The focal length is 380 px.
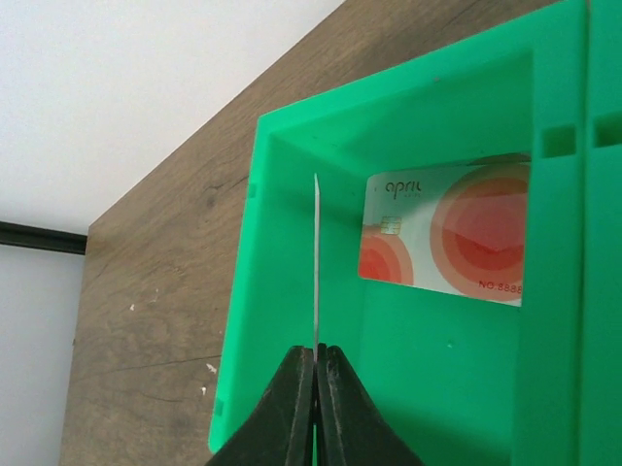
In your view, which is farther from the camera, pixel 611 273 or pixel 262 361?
pixel 262 361

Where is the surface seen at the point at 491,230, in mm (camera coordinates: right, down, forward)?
(72, -1, 149)

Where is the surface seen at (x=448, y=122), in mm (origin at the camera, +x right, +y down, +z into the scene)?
(49, -39, 133)

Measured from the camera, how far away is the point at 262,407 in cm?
6.4

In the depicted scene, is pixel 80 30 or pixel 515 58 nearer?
pixel 515 58

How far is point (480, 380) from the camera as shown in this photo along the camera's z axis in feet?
0.51

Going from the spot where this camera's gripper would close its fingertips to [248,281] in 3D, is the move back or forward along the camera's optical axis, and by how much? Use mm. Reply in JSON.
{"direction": "forward", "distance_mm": 59}

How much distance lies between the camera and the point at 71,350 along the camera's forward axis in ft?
2.02

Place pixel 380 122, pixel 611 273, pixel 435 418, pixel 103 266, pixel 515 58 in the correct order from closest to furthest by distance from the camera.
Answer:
pixel 611 273 → pixel 515 58 → pixel 380 122 → pixel 435 418 → pixel 103 266

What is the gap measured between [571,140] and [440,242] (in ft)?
0.29

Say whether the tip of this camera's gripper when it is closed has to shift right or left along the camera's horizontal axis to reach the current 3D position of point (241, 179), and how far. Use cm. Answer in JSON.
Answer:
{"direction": "left", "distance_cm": 5.8}

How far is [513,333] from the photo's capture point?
14.8 centimetres

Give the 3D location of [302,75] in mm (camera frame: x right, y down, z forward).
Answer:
(-5, -119, 285)

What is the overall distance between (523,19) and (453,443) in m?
0.15

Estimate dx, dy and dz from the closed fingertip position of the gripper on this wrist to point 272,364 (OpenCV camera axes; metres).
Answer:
(-0.017, 0.021, 0.065)

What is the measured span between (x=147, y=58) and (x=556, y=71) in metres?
0.31

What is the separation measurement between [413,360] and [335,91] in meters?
0.12

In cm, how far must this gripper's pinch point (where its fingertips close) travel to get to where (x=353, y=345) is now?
10.4

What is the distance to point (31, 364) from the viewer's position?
0.57 m

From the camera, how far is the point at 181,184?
401 millimetres

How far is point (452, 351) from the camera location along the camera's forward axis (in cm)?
16.4

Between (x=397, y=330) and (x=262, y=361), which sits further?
(x=397, y=330)

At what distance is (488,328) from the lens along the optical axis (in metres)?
0.16

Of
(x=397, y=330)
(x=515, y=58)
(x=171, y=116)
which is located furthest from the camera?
(x=171, y=116)

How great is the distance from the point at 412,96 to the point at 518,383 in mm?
85

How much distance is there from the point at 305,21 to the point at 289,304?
0.22 m

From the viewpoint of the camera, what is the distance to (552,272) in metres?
0.08
